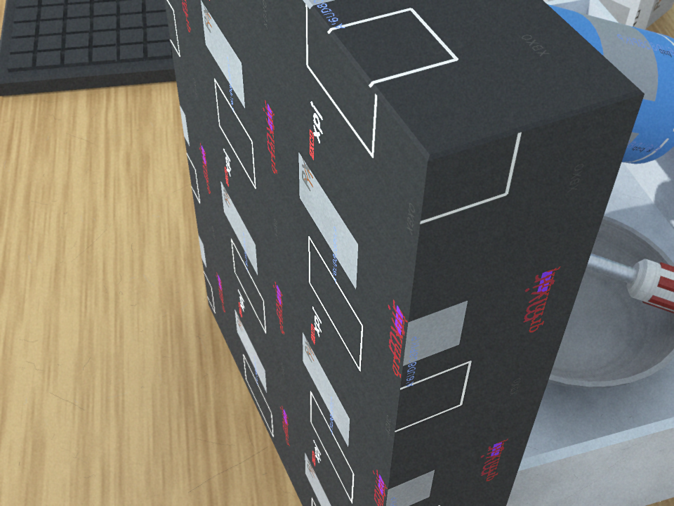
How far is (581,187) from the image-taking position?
207mm

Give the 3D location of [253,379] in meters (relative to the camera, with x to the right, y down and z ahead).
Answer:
(-0.041, 0.062, 0.443)

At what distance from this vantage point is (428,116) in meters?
0.18

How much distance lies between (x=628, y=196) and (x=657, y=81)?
116mm

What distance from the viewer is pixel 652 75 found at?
460 millimetres

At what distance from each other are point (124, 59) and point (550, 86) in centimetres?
48.7

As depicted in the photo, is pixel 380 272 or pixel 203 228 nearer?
pixel 380 272

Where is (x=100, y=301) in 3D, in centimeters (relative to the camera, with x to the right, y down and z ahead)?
(-13.2, 2.7, 50.6)

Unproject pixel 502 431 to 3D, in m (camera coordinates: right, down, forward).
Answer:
(0.052, 0.056, 0.284)

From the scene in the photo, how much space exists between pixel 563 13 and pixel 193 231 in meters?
0.24

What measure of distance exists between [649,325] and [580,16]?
166mm

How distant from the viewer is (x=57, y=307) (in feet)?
1.65

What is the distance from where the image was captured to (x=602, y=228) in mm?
512

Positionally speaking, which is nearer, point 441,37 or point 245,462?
point 441,37

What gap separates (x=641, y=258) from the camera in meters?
0.50

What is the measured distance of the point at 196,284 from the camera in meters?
0.52

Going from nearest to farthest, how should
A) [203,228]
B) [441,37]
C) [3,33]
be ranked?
[441,37]
[203,228]
[3,33]

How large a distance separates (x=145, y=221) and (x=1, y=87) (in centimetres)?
16.3

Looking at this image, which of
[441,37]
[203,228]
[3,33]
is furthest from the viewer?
[3,33]

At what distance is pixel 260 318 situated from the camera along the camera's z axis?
1.241ft

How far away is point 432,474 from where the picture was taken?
283 mm

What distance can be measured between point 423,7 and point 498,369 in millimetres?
102
